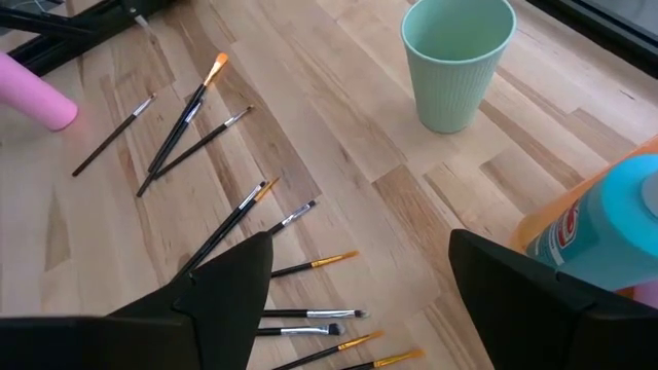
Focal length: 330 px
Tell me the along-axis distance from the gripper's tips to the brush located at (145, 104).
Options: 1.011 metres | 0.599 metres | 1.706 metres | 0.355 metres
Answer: 0.355 metres
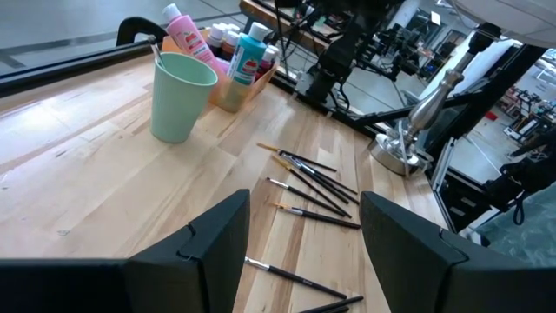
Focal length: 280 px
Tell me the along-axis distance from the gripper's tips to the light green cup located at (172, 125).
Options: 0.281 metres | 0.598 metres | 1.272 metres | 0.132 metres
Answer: 0.281 metres
